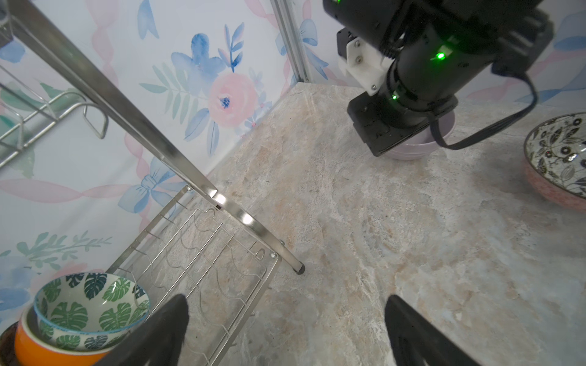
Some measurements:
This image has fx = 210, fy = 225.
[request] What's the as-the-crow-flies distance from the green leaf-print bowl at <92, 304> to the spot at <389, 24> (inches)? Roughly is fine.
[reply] Between the green leaf-print bowl at <92, 304> and the spot at <389, 24>, the distance is 19in.
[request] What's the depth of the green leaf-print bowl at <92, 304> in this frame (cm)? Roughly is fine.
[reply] The green leaf-print bowl at <92, 304> appears at a camera distance of 31cm.
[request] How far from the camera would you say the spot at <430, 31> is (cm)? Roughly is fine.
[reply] Along the camera's viewing axis, the spot at <430, 31> is 13cm out.
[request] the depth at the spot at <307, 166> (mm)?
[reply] From where the picture was taken, the spot at <307, 166> is about 418mm away.
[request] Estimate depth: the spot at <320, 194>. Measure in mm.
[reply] In camera coordinates, the spot at <320, 194> has a depth of 369mm.
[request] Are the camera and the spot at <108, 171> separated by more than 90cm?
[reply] No.
